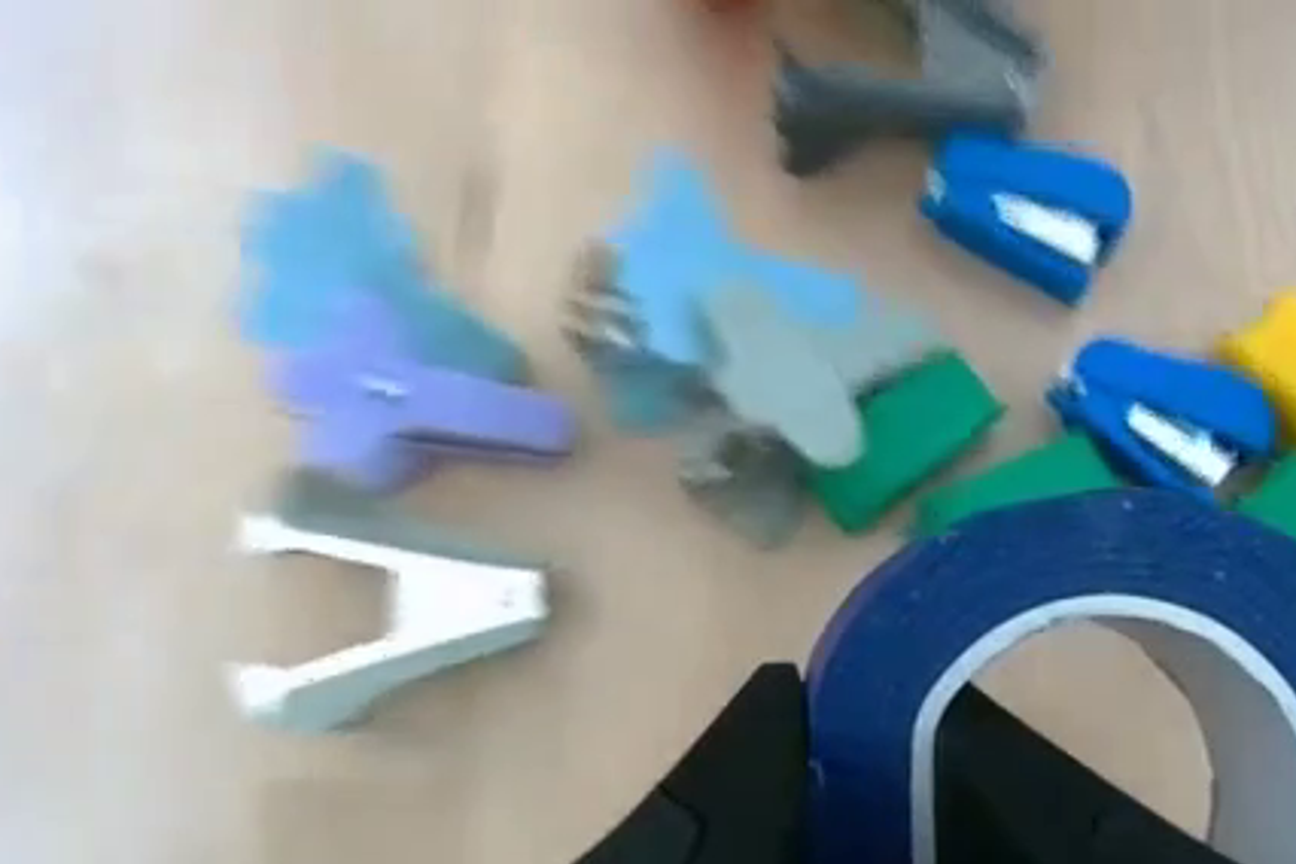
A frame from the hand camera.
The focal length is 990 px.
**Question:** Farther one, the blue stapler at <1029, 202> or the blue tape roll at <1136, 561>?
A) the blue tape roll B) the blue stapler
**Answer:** B

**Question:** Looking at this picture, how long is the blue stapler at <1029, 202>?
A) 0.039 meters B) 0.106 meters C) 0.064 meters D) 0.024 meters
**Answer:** A

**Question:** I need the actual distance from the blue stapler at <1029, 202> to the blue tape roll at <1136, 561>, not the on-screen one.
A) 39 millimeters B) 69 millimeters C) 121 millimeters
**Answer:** C

